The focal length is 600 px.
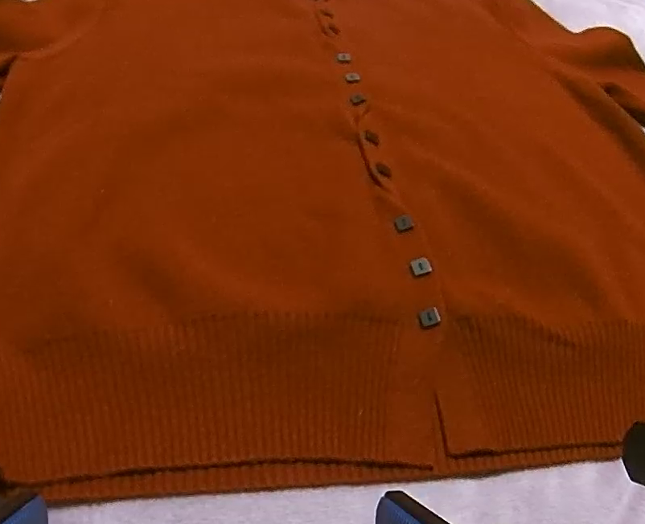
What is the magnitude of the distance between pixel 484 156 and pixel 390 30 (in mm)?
161

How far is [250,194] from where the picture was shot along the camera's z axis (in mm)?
316

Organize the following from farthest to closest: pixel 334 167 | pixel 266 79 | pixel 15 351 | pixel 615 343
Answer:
1. pixel 266 79
2. pixel 334 167
3. pixel 615 343
4. pixel 15 351

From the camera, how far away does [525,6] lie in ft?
1.74

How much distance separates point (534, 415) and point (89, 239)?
23.5 centimetres

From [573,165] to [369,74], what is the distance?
6.02 inches

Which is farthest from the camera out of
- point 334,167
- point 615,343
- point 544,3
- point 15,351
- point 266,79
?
point 544,3

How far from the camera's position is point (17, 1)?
16.77 inches

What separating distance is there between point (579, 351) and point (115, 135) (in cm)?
28.2

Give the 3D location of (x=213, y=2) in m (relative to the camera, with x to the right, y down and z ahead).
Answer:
(-0.080, -0.215, 0.457)

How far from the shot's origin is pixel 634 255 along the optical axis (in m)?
0.34

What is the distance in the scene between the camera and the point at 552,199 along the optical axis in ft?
1.15

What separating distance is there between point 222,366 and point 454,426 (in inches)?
4.31

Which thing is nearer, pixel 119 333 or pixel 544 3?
pixel 119 333

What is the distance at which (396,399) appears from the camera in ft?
0.87

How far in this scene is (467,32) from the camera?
0.48 meters

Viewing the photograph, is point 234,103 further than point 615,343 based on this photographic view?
Yes

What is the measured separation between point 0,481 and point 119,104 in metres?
0.24

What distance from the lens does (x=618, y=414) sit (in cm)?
27.9

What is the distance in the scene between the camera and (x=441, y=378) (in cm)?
27.4

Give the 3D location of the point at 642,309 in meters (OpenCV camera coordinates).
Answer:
(0.184, 0.020, 0.309)

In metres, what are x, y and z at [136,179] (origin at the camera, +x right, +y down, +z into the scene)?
(-0.099, -0.046, 0.312)

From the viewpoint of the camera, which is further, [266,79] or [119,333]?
[266,79]
